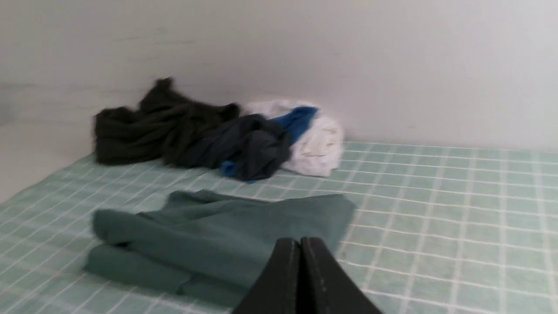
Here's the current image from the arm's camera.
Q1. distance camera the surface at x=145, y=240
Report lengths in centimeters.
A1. About 52 centimeters

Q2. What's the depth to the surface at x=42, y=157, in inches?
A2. About 41 inches

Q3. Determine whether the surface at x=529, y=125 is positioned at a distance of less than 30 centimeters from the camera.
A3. Nope

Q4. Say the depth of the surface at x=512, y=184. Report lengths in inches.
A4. About 25 inches

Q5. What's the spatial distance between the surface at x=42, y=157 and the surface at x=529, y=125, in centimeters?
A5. About 113 centimeters

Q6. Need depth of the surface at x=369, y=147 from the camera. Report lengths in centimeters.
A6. About 82 centimeters

